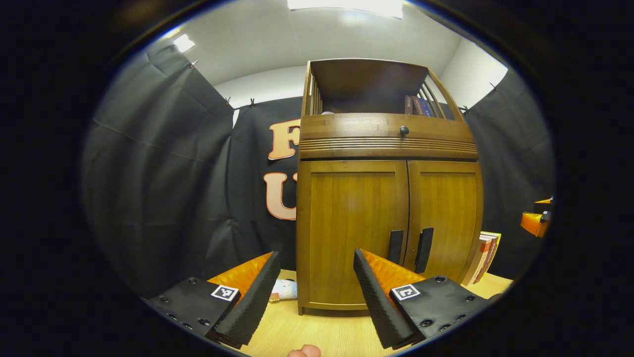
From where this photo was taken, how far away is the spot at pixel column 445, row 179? Looks like 32.3 cm.
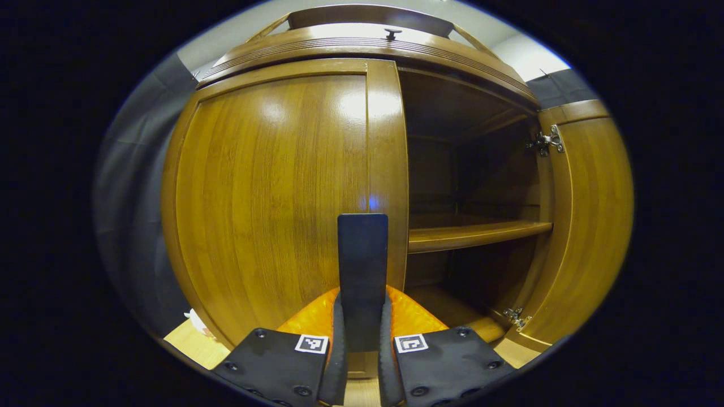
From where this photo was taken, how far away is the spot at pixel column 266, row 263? Looks like 14.2 cm.
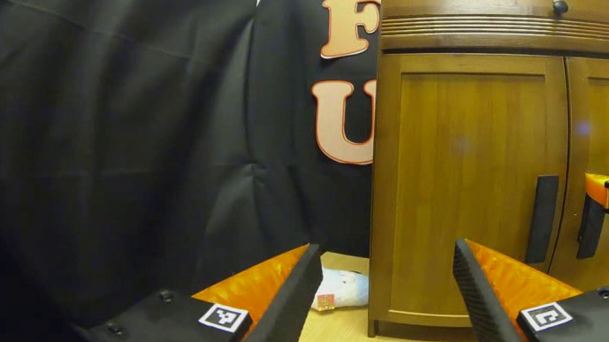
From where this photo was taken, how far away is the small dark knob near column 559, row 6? Looks like 20.5 cm.
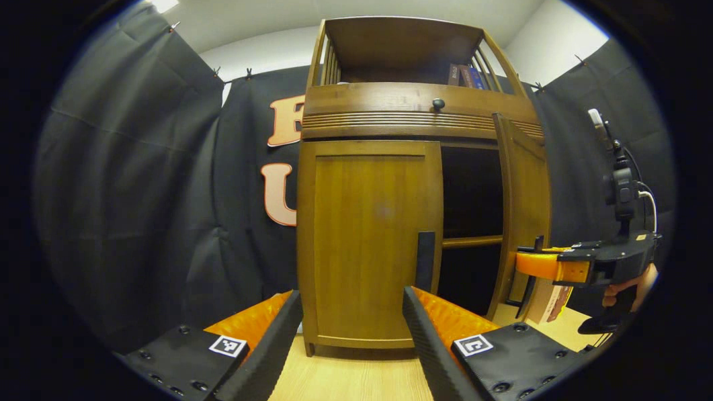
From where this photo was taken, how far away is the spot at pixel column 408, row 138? Looks like 40.2 cm.
